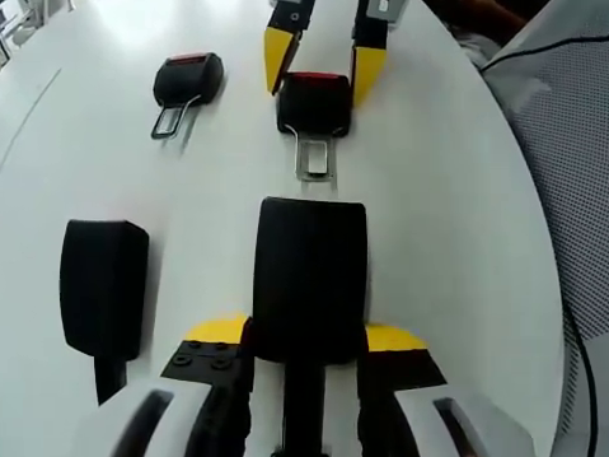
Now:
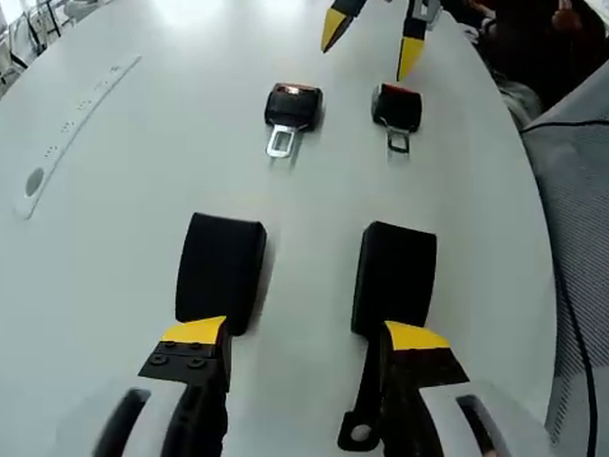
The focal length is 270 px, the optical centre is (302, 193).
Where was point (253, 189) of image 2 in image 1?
[142, 181]
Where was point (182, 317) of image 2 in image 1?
[73, 341]
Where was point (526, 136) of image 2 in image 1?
[488, 75]
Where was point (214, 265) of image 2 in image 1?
[85, 277]
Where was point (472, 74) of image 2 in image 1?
[414, 16]
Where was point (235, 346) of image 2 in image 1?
[136, 371]
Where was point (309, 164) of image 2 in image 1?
[204, 140]
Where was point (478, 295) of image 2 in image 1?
[452, 276]
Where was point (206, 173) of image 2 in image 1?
[99, 174]
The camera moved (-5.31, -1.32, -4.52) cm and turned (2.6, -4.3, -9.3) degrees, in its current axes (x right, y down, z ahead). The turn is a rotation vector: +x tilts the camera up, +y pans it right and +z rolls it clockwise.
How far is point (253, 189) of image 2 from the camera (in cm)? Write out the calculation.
Same point in image 1: (142, 181)
Lens distortion: too large to triangulate
Estimated depth ≈ 20.8 cm
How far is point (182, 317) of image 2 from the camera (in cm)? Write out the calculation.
Same point in image 1: (73, 341)
Lens distortion: too large to triangulate
Estimated depth ≈ 13.8 cm
